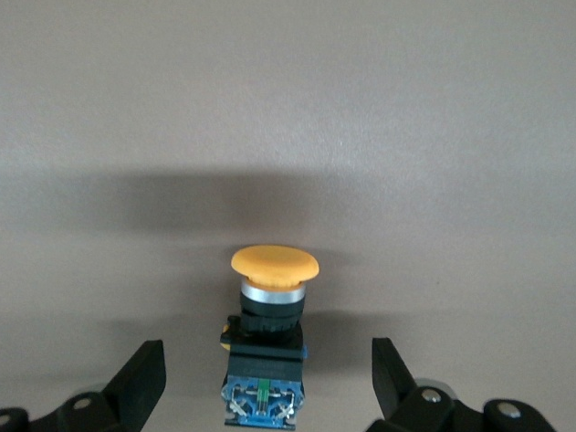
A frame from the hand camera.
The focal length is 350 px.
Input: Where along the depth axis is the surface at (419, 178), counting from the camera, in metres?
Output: 0.176 m
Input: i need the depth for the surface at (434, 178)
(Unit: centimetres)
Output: 17.6 cm
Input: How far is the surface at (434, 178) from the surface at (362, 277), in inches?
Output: 2.4 in
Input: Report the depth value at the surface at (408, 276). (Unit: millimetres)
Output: 181 mm
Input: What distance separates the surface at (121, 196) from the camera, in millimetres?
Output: 173 mm
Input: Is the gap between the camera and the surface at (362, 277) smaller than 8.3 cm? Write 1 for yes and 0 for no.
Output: 0
